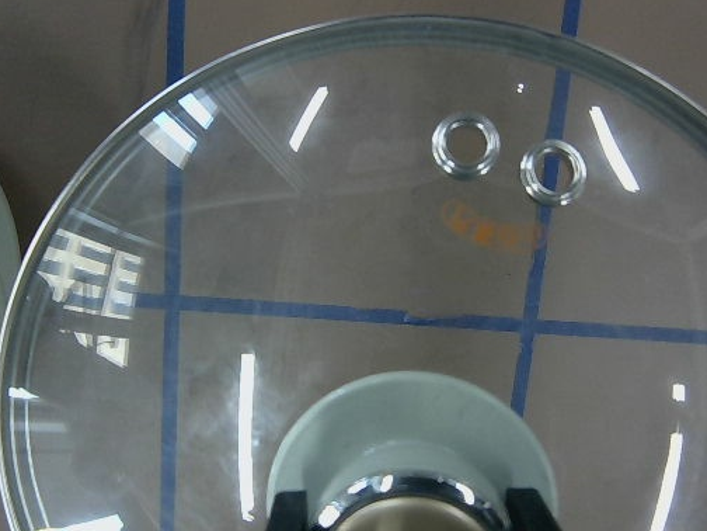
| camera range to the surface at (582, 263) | 42cm |
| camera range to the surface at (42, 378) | 20cm |
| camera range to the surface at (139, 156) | 19cm |
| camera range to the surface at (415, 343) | 43cm |
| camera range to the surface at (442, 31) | 18cm |
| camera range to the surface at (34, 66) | 39cm |
